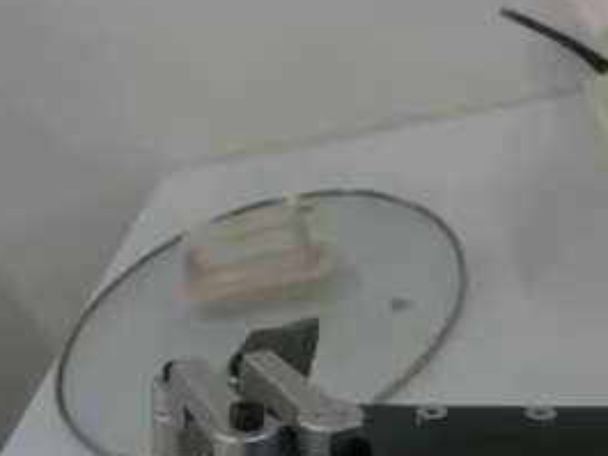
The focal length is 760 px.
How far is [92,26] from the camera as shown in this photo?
0.703 metres

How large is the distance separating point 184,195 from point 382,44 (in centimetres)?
22.8

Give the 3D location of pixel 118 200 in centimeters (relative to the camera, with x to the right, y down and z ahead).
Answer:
(-18.2, -3.0, 80.0)

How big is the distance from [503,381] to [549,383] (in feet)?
0.084

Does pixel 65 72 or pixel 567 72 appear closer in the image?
pixel 567 72

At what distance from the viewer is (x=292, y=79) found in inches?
27.92

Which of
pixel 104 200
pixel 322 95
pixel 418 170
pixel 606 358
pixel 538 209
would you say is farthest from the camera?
pixel 104 200

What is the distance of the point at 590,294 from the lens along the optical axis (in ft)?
1.480

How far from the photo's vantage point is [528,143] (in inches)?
24.70

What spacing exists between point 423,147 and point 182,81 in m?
0.234

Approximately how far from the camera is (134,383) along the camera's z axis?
1.651 feet

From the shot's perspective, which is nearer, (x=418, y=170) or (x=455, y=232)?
(x=455, y=232)

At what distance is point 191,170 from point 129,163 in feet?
0.204

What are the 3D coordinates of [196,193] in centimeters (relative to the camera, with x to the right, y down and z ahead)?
(-9.5, -3.3, 72.1)

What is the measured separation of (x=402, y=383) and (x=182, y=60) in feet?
1.328

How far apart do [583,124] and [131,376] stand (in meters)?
0.411

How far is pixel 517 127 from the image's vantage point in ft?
2.152

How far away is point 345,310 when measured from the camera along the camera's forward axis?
0.500m

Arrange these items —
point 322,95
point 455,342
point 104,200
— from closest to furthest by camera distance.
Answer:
1. point 455,342
2. point 322,95
3. point 104,200

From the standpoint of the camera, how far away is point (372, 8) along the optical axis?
26.14 inches

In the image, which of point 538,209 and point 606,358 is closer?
point 606,358

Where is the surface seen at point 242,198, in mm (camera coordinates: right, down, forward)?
(-51, -27, 686)

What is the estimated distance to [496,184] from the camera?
1.924ft
